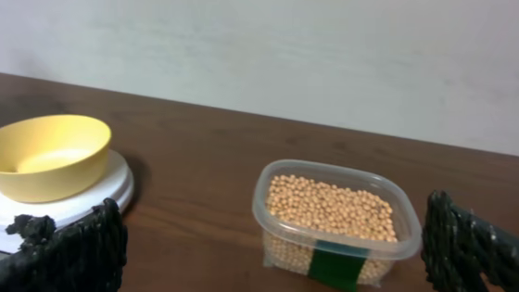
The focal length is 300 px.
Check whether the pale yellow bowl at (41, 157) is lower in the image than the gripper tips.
No

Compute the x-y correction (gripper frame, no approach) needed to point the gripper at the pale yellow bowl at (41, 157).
Left by 26.7 centimetres and down by 10.9 centimetres

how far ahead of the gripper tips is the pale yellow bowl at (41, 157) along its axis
~22.7 centimetres

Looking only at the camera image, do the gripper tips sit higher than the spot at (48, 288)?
Yes

